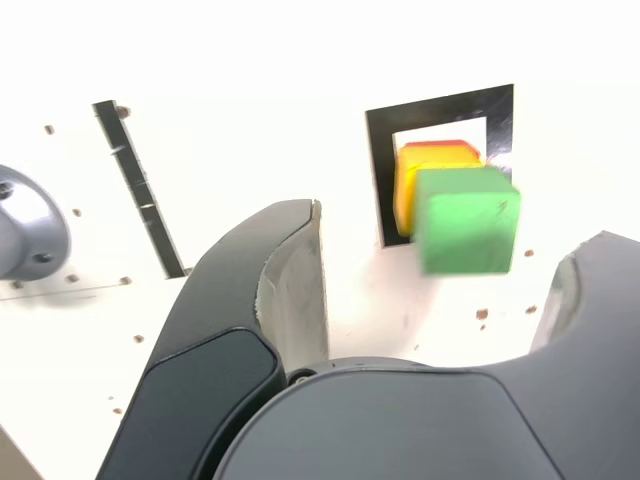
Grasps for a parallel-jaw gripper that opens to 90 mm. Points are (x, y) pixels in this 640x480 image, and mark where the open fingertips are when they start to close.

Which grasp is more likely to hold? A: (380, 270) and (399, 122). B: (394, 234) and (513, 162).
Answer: B

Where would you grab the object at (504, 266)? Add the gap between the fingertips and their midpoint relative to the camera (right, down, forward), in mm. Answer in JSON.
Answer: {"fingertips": [[370, 213], [540, 219]], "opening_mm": 86, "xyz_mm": [70, -12, 199]}

